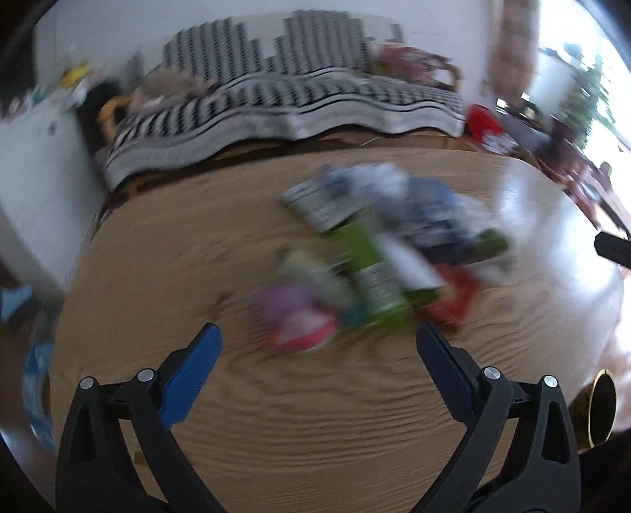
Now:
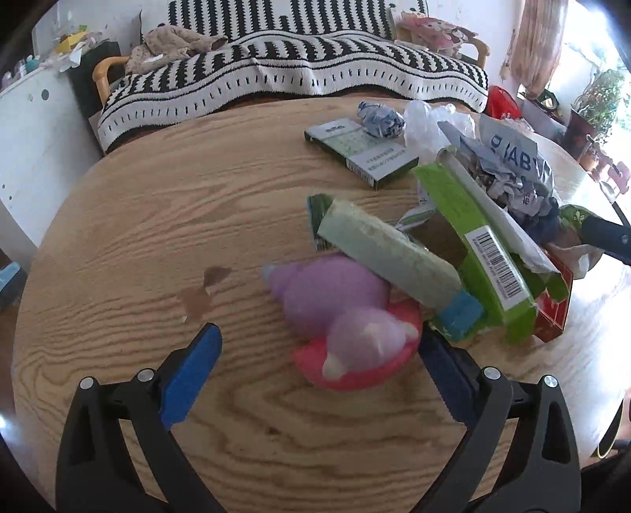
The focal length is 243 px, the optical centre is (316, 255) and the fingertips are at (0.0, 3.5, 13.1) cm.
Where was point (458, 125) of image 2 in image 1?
[388, 183]
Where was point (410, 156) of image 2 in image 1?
[354, 208]
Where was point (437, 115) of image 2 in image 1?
[374, 175]
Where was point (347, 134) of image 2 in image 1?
[311, 194]
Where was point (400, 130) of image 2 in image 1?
[347, 190]
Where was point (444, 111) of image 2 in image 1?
[382, 169]
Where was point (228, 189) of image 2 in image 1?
[229, 239]
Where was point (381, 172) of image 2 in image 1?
[331, 223]
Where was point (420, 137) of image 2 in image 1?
[361, 194]
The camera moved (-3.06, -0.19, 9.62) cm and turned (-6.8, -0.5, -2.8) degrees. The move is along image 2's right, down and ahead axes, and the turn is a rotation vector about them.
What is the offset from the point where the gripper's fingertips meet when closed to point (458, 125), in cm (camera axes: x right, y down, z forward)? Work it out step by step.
Match in image 1: (388, 183)
Lens distortion: too large to triangulate
Depth by eye ≈ 17.3 cm
Right of the camera ≈ 13.2 cm
Down from the camera ≈ -12.1 cm
Offset = (right, down, depth) - fingertips = (13.2, -12.1, 17.3) - (0.0, 3.5, 13.1) = (13.2, -15.6, 4.2) cm
Between the fingers? no
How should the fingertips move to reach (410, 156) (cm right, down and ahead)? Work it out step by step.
Match in image 1: (354, 208)
Lens distortion: too large to triangulate
Depth by eye ≈ 19.1 cm
Right of the camera ≈ 8.4 cm
Down from the camera ≈ -8.8 cm
Offset = (right, down, depth) - fingertips = (8.4, -8.8, 19.1) - (0.0, 3.5, 13.1) = (8.4, -12.3, 6.0) cm
Between the fingers? no
